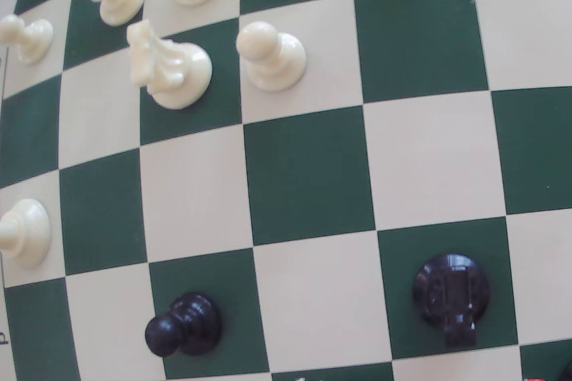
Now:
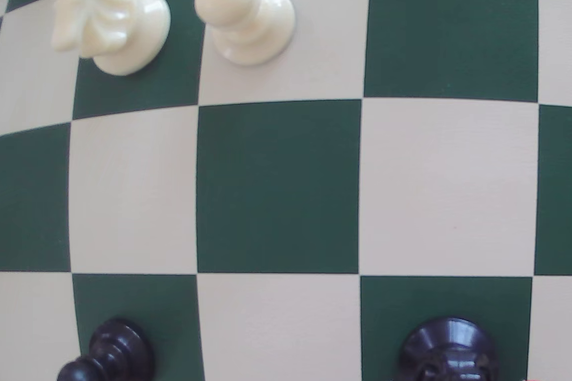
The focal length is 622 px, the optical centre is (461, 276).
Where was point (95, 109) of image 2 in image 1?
[159, 135]
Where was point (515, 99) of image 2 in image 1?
[472, 90]
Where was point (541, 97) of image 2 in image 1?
[491, 85]
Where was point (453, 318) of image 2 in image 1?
[450, 253]
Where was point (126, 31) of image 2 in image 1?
[182, 73]
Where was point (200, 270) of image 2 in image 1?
[255, 243]
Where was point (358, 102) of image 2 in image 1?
[360, 107]
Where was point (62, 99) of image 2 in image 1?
[130, 130]
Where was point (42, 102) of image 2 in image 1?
[112, 134]
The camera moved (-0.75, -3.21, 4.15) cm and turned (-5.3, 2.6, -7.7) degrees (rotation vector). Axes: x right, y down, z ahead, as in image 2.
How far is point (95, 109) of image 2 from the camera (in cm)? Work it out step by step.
Match in image 1: (159, 135)
Lens distortion: too large to triangulate
Depth by eye ≈ 11.6 cm
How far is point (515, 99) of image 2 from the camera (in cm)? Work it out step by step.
Match in image 1: (472, 90)
Lens distortion: too large to triangulate
Depth by eye ≈ 12.6 cm
